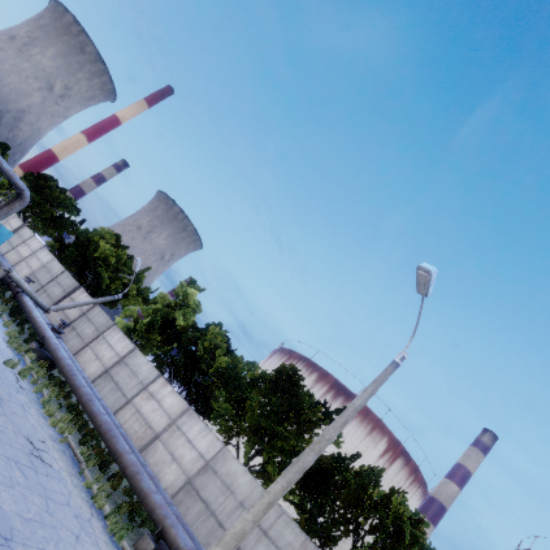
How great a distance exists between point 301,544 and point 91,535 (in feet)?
21.2

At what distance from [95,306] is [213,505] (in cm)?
1609

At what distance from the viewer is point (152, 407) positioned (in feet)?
62.8

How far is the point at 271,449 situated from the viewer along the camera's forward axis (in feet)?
56.0

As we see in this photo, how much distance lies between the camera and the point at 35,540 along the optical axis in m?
7.92

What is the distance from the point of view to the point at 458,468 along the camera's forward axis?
65.7m

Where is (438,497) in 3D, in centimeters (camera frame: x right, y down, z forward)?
(2714, 3685, 6325)

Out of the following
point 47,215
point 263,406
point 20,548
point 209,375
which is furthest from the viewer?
point 47,215

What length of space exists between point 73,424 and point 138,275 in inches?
849

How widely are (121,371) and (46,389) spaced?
444cm

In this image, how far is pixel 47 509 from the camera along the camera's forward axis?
9.31 m

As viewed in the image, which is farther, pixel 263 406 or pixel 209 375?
pixel 209 375

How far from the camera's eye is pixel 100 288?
35266 millimetres

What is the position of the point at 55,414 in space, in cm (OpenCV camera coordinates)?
(-775, 506, 1497)

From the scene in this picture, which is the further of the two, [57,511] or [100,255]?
[100,255]

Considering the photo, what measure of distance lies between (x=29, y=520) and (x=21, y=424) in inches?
180

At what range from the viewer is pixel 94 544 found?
9.78 metres

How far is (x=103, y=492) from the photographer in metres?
13.3

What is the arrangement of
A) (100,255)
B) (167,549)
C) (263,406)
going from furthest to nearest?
1. (100,255)
2. (263,406)
3. (167,549)

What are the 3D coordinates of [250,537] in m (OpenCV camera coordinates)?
(-0.81, 9.02, 13.42)

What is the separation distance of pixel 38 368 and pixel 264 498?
12973mm

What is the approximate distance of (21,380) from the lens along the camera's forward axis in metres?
15.6

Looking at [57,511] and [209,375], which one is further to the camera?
[209,375]
